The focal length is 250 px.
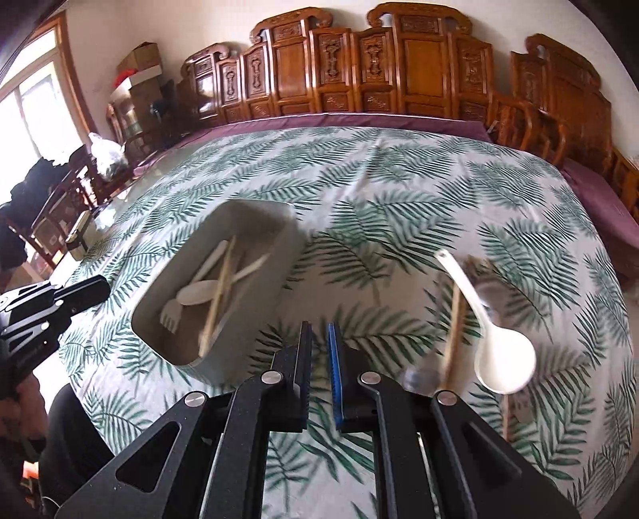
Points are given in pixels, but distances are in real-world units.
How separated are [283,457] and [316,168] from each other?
1.452ft

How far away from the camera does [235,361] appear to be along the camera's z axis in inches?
8.02

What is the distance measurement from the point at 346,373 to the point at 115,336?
1.149 feet

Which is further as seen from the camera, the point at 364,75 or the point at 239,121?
the point at 239,121

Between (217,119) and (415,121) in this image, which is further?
(217,119)

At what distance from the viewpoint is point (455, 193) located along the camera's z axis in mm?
333

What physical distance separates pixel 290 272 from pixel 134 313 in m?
0.184

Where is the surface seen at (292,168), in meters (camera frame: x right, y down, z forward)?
(-0.050, -0.199, 0.454)

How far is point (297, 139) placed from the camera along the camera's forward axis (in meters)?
0.563

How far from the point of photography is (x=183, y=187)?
20.03 inches

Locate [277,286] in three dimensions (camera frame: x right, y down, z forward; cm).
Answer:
(-4.3, 1.8, 25.7)

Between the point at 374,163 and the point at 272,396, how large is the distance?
43.5cm

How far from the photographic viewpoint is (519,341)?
15.2 centimetres

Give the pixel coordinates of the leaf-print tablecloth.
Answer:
[380,191]

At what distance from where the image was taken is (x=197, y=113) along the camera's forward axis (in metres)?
1.409

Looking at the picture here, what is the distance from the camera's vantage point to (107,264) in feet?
1.231

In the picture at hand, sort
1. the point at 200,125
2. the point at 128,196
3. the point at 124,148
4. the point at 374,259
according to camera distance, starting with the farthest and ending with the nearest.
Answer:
1. the point at 200,125
2. the point at 124,148
3. the point at 128,196
4. the point at 374,259

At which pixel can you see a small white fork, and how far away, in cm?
[172, 313], 24.4 cm

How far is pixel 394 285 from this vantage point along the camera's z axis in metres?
0.246
